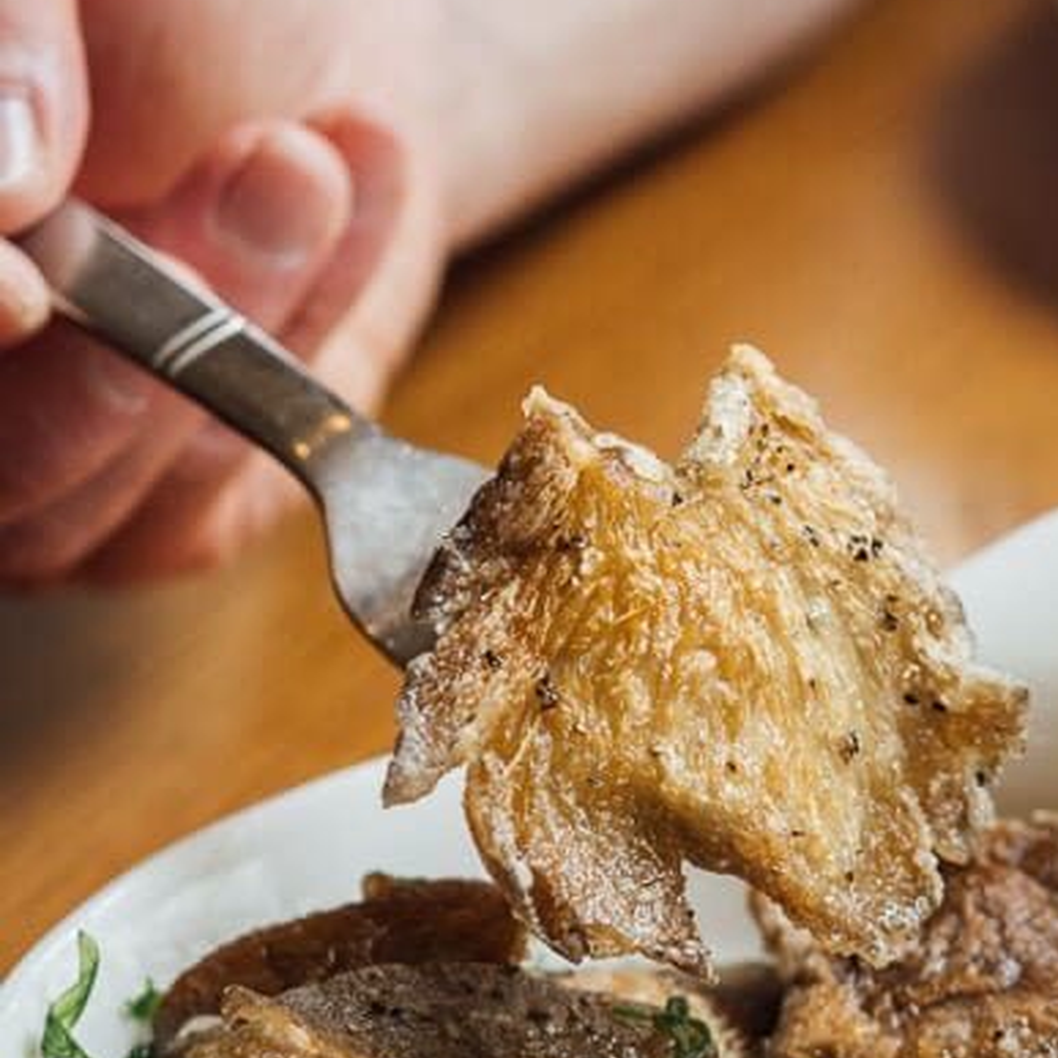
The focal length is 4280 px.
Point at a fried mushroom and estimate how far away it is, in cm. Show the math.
Location: (703, 682)
Edge pixels: (436, 561), (988, 813)
Size in the image = sqrt((988 - 436)^2 + (813 - 561)^2) = 607 px
Physical size ≈ 5.8 cm
Distance from the camera = focal length * physical size / size in the image = 4280 * 5.8 / 607 = 40.9 cm
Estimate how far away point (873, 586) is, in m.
0.417
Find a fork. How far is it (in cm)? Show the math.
Location: (272, 414)
Edge pixels: (53, 211), (430, 632)
Size in the image = sqrt((430 - 53)^2 + (632 - 211)^2) = 565 px
Physical size ≈ 6.3 cm
Distance from the camera = focal length * physical size / size in the image = 4280 * 6.3 / 565 = 47.7 cm
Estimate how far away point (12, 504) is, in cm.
58.0
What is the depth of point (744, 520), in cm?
41.6
